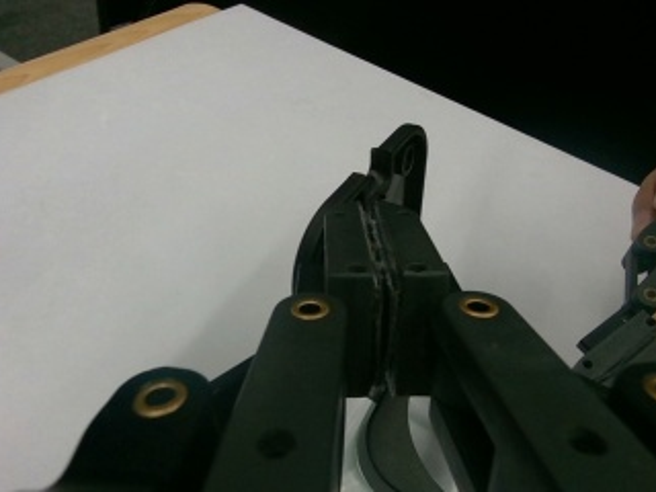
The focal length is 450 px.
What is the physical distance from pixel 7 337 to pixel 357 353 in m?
0.22

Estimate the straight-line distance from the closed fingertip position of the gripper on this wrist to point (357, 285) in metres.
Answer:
0.03

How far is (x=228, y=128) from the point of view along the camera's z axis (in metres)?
0.37

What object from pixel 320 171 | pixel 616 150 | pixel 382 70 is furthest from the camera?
pixel 616 150

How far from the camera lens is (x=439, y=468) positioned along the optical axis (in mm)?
224

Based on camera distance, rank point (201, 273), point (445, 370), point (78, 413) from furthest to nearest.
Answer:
point (201, 273) → point (78, 413) → point (445, 370)

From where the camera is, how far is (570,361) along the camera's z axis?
0.943 feet

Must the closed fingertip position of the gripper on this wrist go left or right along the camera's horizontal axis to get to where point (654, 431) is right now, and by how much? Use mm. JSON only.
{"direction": "right", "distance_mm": 33}

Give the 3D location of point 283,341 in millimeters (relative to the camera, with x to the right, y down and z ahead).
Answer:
(-7, 15, 70)

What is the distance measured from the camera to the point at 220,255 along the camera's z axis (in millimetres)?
286

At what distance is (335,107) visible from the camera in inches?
16.95

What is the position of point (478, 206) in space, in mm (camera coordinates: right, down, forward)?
(127, -34, 373)

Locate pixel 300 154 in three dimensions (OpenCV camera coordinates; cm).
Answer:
(-2.3, -7.6, 37.0)

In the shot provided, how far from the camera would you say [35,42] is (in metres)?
1.70

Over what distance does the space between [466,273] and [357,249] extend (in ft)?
0.80

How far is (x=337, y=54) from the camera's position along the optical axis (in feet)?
1.67

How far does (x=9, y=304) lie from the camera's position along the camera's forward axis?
237 millimetres

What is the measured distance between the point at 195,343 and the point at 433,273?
19.0cm

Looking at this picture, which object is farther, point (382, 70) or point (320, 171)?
point (382, 70)

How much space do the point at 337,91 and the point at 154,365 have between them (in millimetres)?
326

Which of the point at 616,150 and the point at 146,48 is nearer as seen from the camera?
the point at 146,48

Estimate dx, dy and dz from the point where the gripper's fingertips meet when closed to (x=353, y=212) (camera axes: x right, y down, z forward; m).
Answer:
(0.001, -0.004, 0.011)

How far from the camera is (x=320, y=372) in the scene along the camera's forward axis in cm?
6.3

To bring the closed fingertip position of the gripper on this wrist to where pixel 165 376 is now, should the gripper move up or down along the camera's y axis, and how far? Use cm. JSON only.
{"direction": "down", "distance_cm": 2.3}

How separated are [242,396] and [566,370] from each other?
4.4 centimetres

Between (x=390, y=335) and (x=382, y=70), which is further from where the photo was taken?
(x=382, y=70)

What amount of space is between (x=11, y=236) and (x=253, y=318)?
0.497 ft
